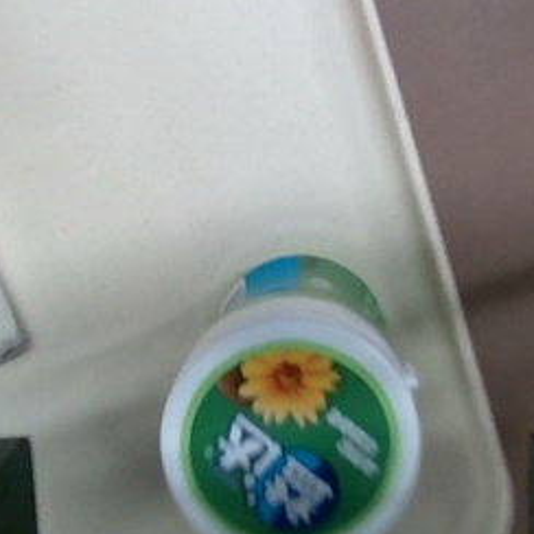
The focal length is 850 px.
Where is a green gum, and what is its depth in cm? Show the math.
Position in the image: (289, 434)
Endpoints: (197, 349), (411, 497)
Span in the image = √((411 − 197)² + (497 − 349)²) = 260 px
Actual span ≈ 5.4 cm
Depth = focal length × actual span ÷ span in the image = 850 × 5.4 ÷ 260 = 17.7 cm
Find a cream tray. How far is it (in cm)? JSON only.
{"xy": [136, 22], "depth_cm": 25.0}
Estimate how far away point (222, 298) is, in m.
0.255
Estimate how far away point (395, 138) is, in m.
0.253
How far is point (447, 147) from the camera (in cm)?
25.6
